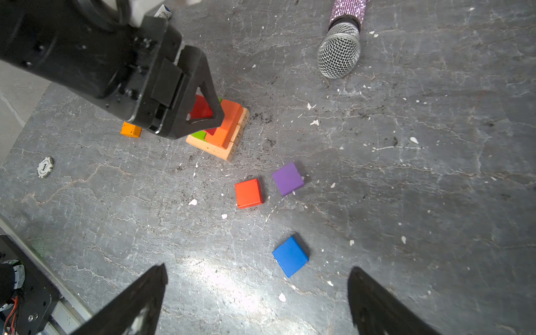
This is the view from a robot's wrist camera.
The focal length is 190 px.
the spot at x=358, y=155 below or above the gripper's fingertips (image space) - Above
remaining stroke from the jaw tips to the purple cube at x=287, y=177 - 5.3 inches
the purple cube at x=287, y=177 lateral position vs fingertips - 1.6 inches right
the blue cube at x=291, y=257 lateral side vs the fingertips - Right
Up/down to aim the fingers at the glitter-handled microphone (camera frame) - Up
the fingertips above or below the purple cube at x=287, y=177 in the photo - Below
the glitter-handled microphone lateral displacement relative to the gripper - 3.9 inches right
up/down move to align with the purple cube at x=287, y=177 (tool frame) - 1.0 inches down
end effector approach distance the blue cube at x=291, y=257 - 3.2 inches
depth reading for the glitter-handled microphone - 8.5 inches
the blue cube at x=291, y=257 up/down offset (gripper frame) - 3.4 inches down
